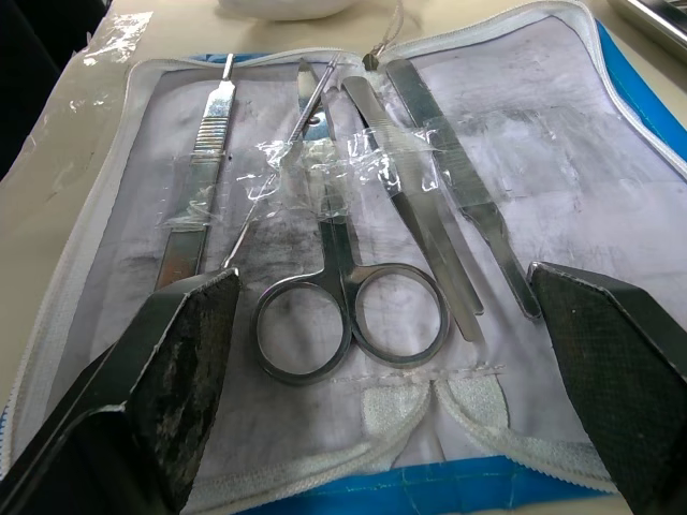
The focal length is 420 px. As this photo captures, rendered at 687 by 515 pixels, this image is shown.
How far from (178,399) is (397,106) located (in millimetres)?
117

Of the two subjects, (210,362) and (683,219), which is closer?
(210,362)

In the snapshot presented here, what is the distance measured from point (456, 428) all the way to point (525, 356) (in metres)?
0.02

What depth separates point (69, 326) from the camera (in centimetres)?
9.3

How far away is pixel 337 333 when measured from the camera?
98mm

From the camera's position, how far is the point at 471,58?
160mm

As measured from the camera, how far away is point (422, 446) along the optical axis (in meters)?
0.08

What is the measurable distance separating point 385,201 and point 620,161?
7.0 cm

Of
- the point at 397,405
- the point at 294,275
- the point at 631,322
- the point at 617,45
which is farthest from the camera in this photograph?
the point at 617,45

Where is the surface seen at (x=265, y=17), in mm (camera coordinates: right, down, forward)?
(-35, -109, 193)

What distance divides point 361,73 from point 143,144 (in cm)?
8.1

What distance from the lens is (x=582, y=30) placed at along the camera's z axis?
0.16 metres

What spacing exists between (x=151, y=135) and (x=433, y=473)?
130 mm

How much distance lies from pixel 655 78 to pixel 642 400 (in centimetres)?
13.9

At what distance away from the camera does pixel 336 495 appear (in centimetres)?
7.7

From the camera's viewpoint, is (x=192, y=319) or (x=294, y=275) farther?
(x=294, y=275)

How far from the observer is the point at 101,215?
116mm

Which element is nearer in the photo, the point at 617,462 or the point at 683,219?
the point at 617,462

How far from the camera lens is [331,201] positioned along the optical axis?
0.12 m

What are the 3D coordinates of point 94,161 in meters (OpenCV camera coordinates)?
(-0.079, -0.029, 0.133)

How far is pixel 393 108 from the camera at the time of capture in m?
0.14

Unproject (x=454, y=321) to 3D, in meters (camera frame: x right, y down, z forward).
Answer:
(0.026, 0.016, 0.097)

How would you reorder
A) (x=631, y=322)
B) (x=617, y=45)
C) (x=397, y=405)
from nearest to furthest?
(x=631, y=322)
(x=397, y=405)
(x=617, y=45)
